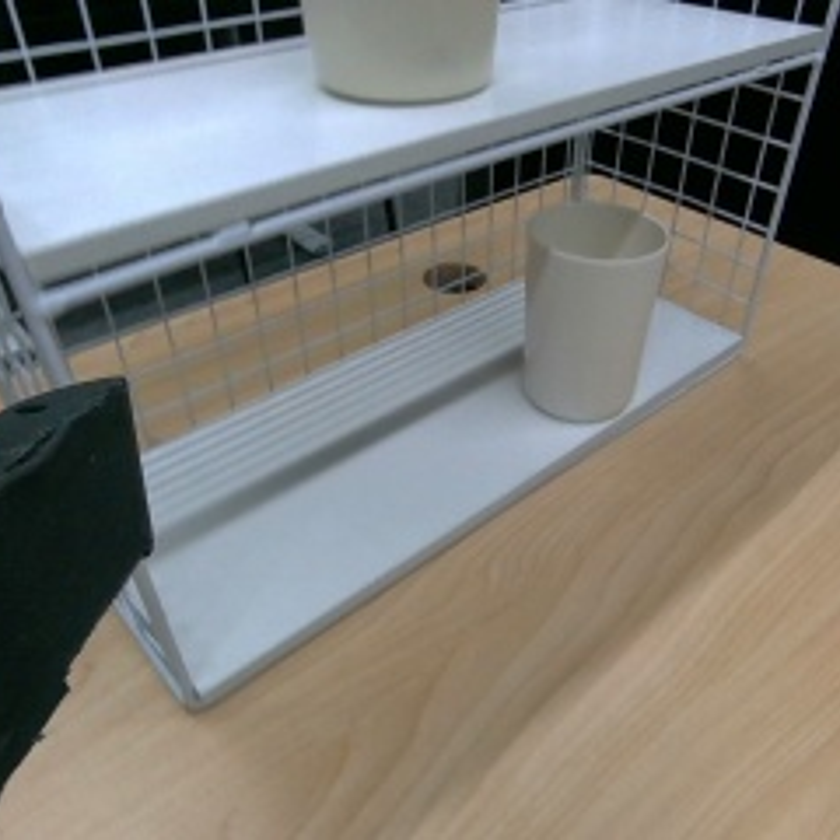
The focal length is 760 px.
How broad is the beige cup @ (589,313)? 0.063 metres
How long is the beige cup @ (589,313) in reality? 0.117 metres
